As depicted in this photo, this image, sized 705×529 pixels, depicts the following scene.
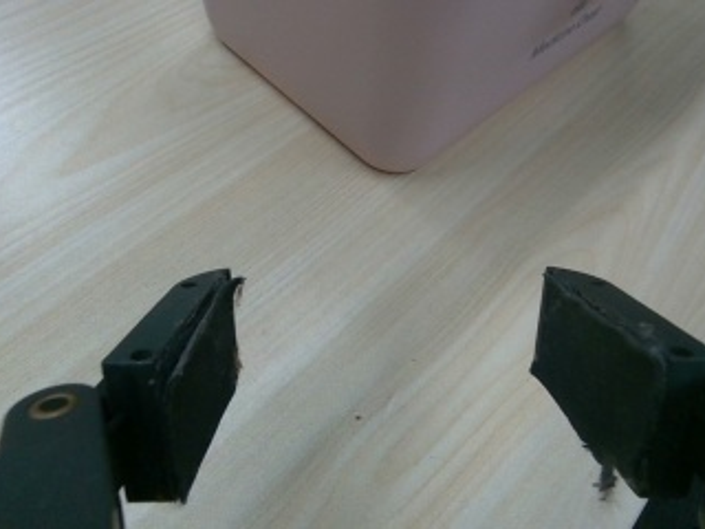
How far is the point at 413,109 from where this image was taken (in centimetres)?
17.5

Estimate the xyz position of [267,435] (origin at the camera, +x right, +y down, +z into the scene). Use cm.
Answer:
(-2.7, 5.5, 15.4)

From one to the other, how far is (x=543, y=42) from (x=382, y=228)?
0.108 m

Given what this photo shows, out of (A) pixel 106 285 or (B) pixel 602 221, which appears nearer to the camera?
(A) pixel 106 285

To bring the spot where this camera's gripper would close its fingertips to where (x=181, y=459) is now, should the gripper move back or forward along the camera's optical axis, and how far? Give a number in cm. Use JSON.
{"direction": "back", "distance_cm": 4.2}

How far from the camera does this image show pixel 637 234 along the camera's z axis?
205mm

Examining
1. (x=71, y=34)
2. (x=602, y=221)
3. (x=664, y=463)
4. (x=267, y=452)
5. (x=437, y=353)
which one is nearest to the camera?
(x=664, y=463)

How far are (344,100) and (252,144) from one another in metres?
0.050

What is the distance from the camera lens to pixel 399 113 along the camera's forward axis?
0.177 meters

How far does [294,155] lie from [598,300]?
0.157m

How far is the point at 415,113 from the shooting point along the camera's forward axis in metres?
0.177

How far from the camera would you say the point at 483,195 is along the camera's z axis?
209mm

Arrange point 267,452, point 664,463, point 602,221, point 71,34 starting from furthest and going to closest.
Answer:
point 71,34, point 602,221, point 267,452, point 664,463

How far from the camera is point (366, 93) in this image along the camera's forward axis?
178 millimetres

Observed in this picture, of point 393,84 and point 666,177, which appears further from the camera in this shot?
point 666,177

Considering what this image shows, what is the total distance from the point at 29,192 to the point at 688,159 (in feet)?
0.975

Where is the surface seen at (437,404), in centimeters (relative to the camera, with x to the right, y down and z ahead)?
(2.9, 4.8, 16.3)

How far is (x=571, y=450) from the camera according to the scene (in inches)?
6.22

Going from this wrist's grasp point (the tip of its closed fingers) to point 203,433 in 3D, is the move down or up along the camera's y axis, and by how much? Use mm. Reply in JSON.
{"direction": "down", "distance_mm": 21}

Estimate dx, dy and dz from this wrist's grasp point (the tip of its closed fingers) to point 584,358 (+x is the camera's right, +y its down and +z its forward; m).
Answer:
(0.032, 0.009, -0.030)

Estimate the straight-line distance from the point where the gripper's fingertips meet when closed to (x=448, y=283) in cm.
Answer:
7.8

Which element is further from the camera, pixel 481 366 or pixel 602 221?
pixel 602 221

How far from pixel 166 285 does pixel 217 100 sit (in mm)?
100

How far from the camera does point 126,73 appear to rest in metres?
0.233

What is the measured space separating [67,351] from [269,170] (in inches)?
4.11

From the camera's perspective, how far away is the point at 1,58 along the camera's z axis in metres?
0.233

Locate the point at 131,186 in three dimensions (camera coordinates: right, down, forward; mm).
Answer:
(-93, -33, 199)
